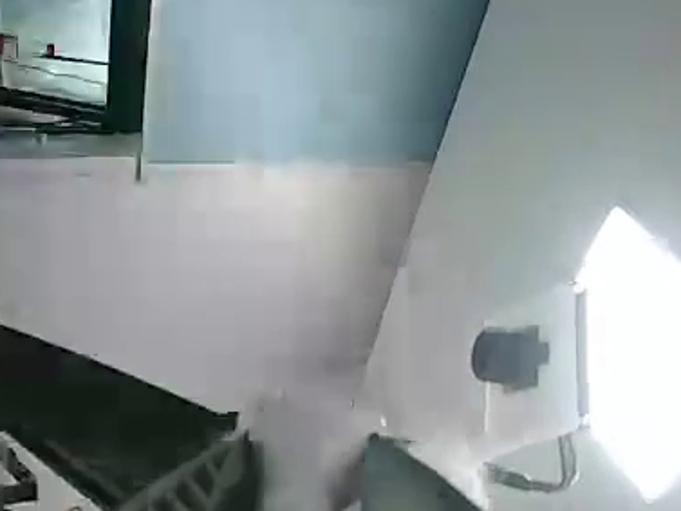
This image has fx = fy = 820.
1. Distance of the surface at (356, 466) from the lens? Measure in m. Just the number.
0.123
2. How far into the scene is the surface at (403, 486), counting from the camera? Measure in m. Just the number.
0.112
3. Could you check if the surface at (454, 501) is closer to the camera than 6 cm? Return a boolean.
false
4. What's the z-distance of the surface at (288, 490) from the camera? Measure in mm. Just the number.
119
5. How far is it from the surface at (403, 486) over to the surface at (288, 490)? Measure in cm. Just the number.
1.8
